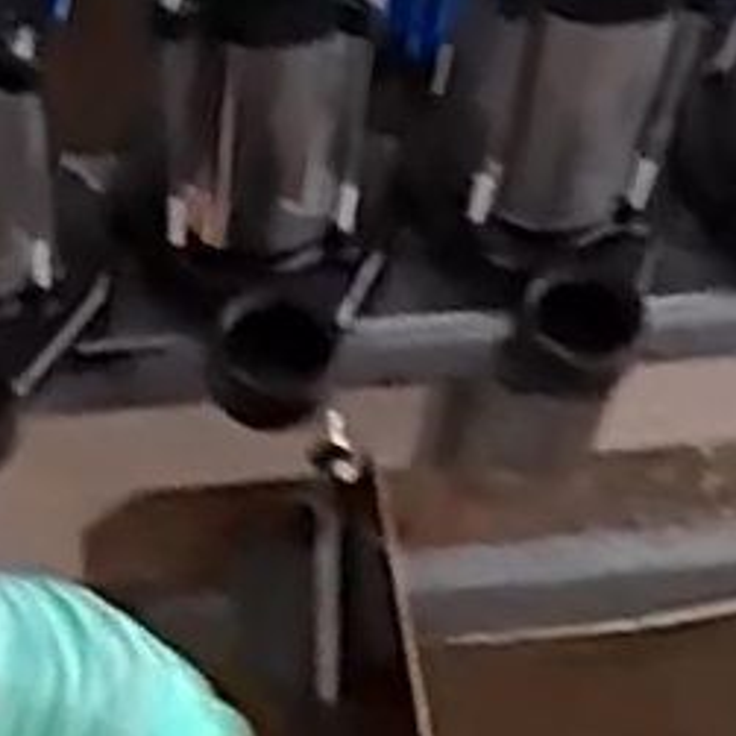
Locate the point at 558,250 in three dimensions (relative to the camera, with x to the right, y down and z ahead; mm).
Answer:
(85, -52, 812)

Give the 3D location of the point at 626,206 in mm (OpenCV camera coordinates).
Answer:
(116, -73, 823)

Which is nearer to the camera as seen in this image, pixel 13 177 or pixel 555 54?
pixel 13 177

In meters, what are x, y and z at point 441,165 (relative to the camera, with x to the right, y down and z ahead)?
(0.034, -0.095, 0.851)

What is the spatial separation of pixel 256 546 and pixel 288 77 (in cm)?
20.0

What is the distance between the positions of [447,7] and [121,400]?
22.9 cm

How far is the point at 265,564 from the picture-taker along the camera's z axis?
29.57 inches

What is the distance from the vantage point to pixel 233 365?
0.752 meters

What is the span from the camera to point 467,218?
0.805 m

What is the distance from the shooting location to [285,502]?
75.6 cm

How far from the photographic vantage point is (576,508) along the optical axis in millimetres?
795

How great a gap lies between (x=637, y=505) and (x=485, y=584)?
74mm

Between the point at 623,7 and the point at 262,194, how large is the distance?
0.203 metres

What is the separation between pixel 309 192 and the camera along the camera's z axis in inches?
31.45

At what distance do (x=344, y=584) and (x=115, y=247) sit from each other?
193mm

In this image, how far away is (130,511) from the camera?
0.782 m

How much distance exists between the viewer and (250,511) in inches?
30.00

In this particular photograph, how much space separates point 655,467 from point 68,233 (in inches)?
11.02

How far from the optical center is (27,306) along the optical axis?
2.512 feet
